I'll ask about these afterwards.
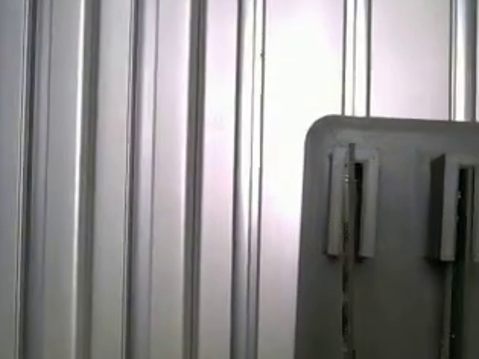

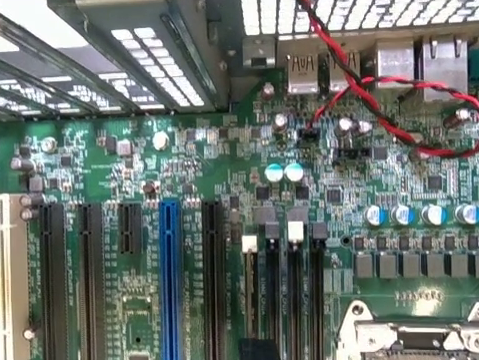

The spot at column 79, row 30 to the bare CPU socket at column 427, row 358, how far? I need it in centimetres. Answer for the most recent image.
It comes to 19.3cm.
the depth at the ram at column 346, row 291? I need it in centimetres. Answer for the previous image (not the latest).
Depth: 20.6cm.
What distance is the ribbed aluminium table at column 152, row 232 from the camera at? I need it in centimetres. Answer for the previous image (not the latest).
The camera is 22.7cm from the ribbed aluminium table at column 152, row 232.
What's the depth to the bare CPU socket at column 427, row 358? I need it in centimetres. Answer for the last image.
I'd say 18.0cm.
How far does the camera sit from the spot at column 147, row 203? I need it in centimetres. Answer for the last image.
Somewhere near 19.5cm.
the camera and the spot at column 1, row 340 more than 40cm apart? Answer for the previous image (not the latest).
No
